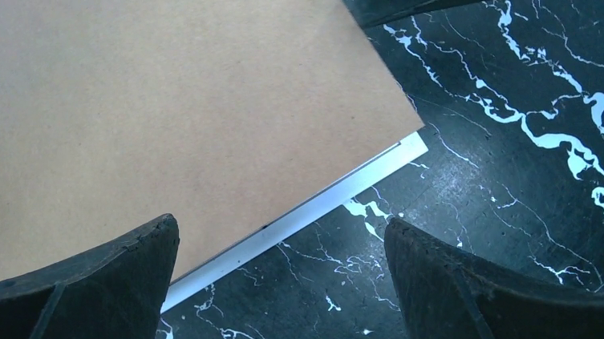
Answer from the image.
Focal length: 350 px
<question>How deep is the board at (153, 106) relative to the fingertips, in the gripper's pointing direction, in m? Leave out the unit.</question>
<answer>0.076</answer>
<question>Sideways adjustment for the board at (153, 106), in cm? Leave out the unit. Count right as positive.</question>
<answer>-7.3</answer>
